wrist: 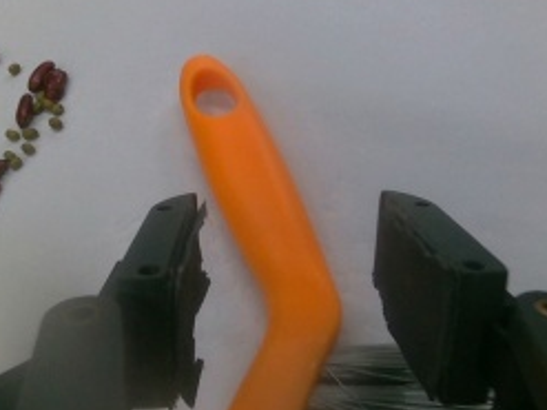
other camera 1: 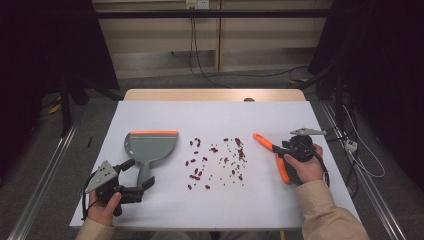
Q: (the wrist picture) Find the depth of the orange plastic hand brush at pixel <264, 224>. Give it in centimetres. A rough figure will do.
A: ~15 centimetres.
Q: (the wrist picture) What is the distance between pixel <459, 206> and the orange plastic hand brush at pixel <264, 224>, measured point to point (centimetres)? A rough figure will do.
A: ~6 centimetres.
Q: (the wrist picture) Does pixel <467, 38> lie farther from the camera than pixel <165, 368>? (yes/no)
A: Yes.
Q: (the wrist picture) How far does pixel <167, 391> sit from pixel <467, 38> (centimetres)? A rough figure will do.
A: ~18 centimetres.
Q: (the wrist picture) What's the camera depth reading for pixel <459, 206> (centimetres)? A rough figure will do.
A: ~15 centimetres.
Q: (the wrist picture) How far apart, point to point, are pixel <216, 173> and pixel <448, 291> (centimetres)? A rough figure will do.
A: ~10 centimetres.
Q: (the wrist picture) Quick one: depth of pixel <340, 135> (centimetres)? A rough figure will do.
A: ~17 centimetres.
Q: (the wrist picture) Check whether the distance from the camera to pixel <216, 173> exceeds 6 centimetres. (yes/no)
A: Yes.
